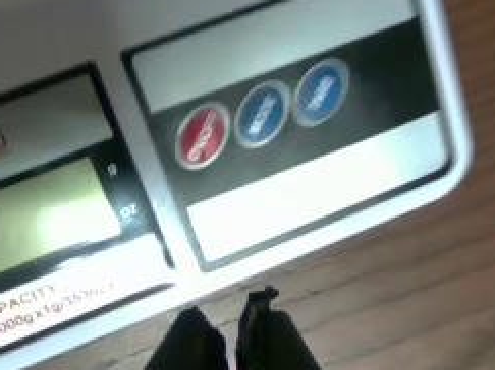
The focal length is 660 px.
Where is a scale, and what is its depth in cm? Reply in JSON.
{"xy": [35, 167], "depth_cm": 14.2}
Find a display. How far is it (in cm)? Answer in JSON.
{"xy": [43, 216], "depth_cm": 14.5}
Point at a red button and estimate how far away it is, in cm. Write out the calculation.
Pixel: (202, 131)
Edges: (195, 170), (208, 104)
Span in the image = √((208 − 195)² + (170 − 104)²) = 67 px
Real span ≈ 1.5 cm
Distance = focal length × real span / span in the image = 660 × 1.5 / 67 = 14.8 cm
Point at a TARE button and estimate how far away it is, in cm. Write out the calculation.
Pixel: (324, 84)
Edges: (296, 117), (346, 67)
Span in the image = √((346 − 296)² + (117 − 67)²) = 71 px
Real span ≈ 1.6 cm
Distance = focal length × real span / span in the image = 660 × 1.6 / 71 = 14.9 cm
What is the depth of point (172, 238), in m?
0.153
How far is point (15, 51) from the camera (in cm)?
13.6
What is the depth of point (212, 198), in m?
0.152
